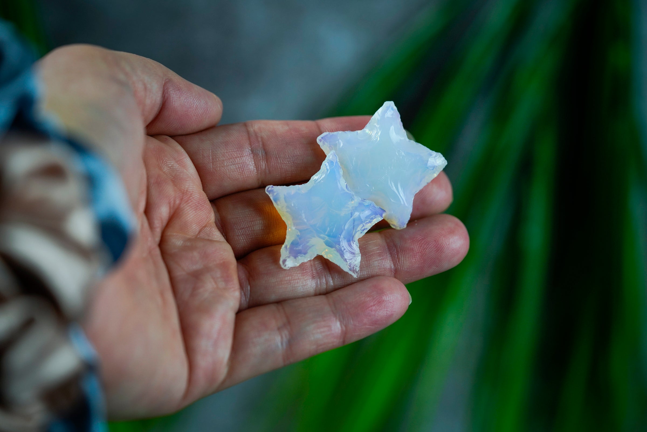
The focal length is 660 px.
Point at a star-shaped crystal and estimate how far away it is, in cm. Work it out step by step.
Location: (384, 164)
Edge pixels: (344, 131), (415, 193)
Size in pixels = sqrt((415 - 344)^2 + (193 - 131)^2) = 94 px
Real size ≈ 2.8 cm
Depth = focal length * real size / size in pixels = 660 * 2.8 / 94 = 19.7 cm
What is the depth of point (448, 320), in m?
0.23
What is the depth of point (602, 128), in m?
0.24
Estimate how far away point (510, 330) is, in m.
0.23
